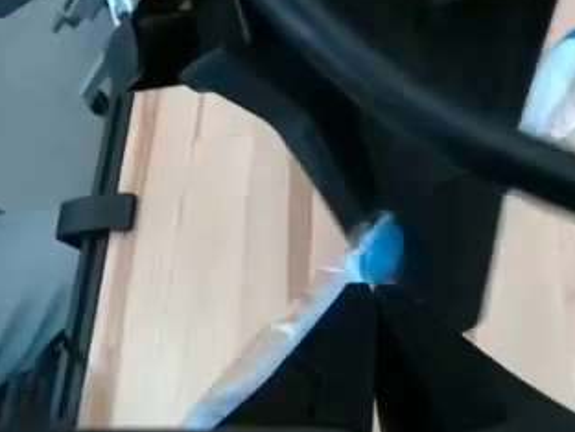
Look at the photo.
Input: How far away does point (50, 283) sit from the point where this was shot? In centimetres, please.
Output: I'd estimate 69.7 cm.
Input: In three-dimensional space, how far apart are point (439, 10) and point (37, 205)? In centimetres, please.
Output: ~157.0 cm
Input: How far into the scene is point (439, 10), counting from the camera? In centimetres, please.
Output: 10.9 cm or so.
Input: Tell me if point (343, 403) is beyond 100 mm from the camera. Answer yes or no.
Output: no
